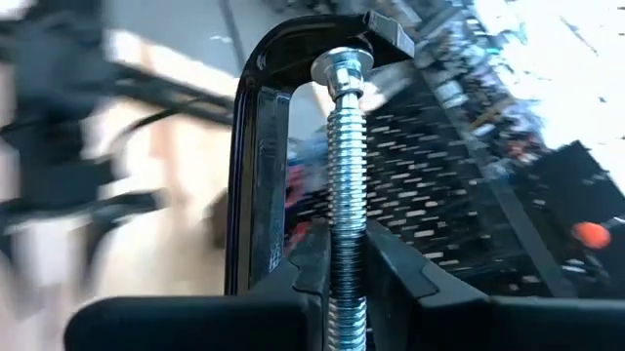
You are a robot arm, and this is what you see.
For this image, is the camera closer to the black C-clamp at column 261, row 167 or not, when compared with point column 532, row 131?
yep

Say the depth of point column 142, row 81. I need it in metres.
0.602

How far back is point column 187, row 168 relative to point column 356, row 91, as seen by the camera? I need it in metres.
0.501

how far apart point column 532, row 131 and point column 356, row 91
I need it in metres.
3.779

Which is the closer of the two, point column 270, row 152 or point column 551, row 89?
point column 270, row 152

Point column 374, row 175 is how far from the camera? I need it in metres.
0.418

From point column 142, row 81, how far is the black C-clamp at column 261, row 167? I need it in metres.
0.594

Point column 551, row 89 and point column 270, row 152: distance? I need it in metres.
3.921

